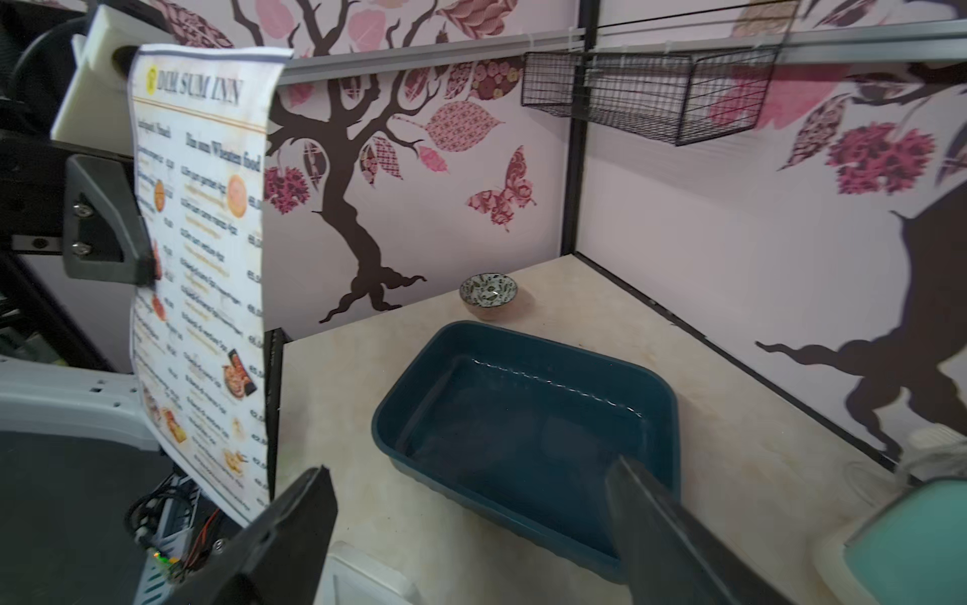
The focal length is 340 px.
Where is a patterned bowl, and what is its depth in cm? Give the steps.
Location: (488, 291)
Opposite edges: (475, 275), (501, 306)
Apparent size = sqrt((501 - 475)**2 + (306 - 275)**2) = 40 px
Physical size ~ 8.5 cm
Depth = focal length * physical size / apparent size = 340 * 8.5 / 40 = 72.2 cm
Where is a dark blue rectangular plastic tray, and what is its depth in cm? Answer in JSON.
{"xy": [508, 417], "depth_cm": 50.0}
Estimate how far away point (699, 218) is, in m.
0.59
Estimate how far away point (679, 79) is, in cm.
53.2
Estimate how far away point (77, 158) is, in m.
0.18
